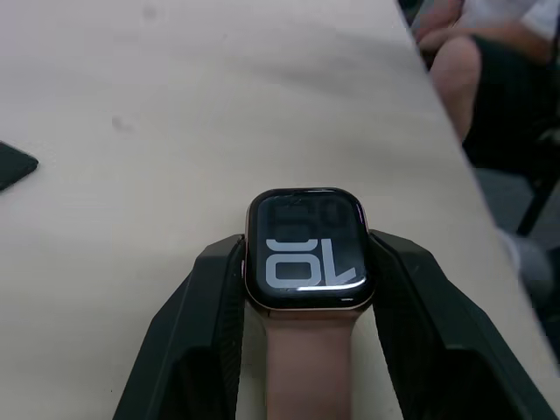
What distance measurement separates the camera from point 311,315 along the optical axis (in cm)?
8.6

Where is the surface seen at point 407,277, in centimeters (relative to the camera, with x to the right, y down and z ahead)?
(2.6, 1.4, 7.1)

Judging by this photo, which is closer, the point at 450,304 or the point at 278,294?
the point at 450,304

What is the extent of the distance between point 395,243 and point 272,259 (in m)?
0.032

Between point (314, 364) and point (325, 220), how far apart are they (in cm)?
3.8

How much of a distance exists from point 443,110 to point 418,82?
1.52 inches

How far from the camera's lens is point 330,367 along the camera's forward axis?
8.6 cm

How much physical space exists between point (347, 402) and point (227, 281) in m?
0.046

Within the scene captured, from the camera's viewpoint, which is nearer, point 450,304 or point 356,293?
point 450,304

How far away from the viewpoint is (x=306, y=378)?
0.285ft

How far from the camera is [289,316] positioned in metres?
0.086

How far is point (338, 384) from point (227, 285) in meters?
0.040

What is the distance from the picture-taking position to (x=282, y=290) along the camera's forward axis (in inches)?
3.34

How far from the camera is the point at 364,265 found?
89 millimetres

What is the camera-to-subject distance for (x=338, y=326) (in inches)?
3.46

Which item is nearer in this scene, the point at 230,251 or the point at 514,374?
the point at 514,374

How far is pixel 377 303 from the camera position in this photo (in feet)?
0.291

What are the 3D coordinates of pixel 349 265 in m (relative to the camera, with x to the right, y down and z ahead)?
(0.018, 0.014, 0.088)

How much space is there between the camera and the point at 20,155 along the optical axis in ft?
0.480

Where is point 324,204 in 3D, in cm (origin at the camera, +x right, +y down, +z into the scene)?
(1.3, -0.2, 10.1)
